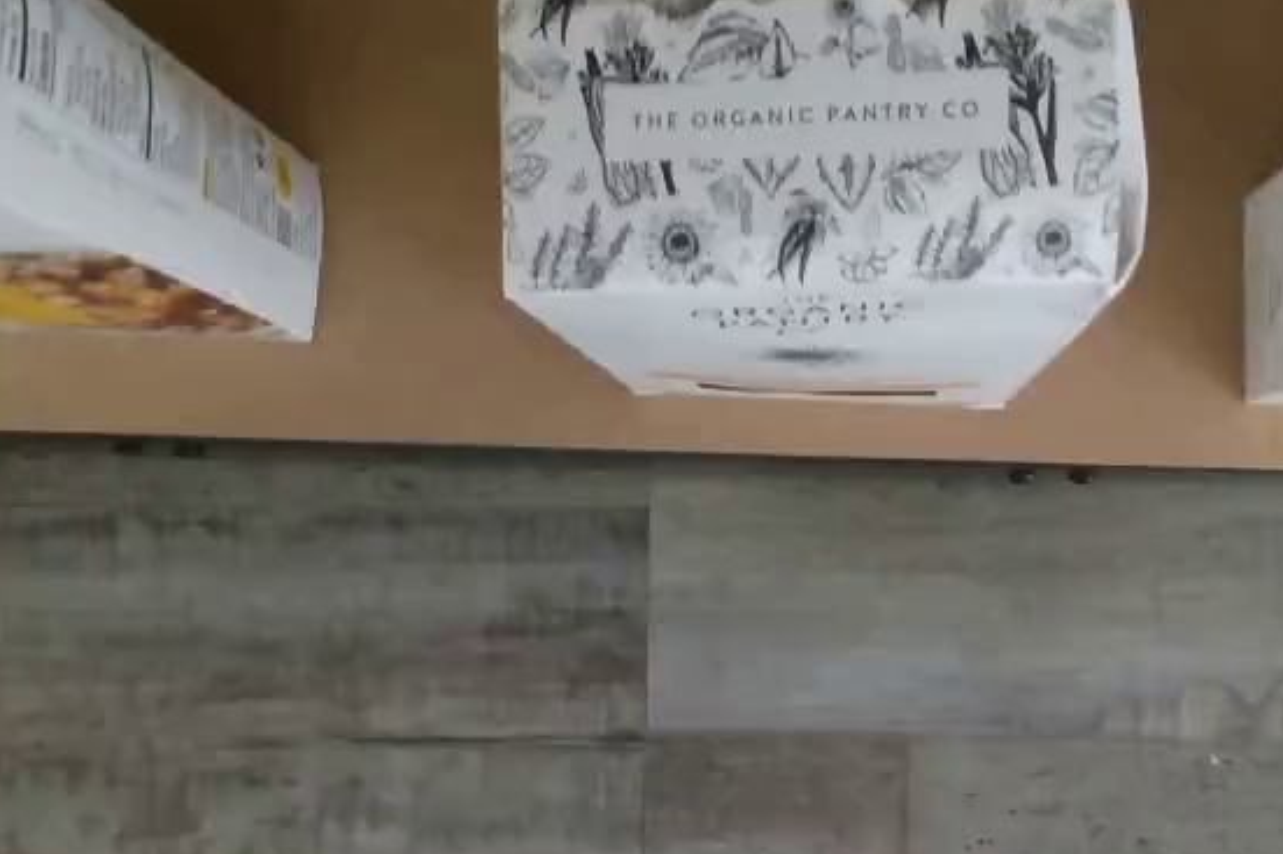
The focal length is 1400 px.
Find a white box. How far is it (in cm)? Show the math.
Location: (813, 161)
Opposite edges: (500, 183), (1145, 193)
Size in the image = √((1145 − 500)² + (193 − 183)²) = 645 px
Physical size ≈ 12.3 cm
Distance = focal length × physical size ÷ size in the image = 1400 × 12.3 ÷ 645 = 26.7 cm
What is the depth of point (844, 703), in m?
0.517
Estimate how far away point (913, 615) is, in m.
0.518
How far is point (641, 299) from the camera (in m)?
0.276
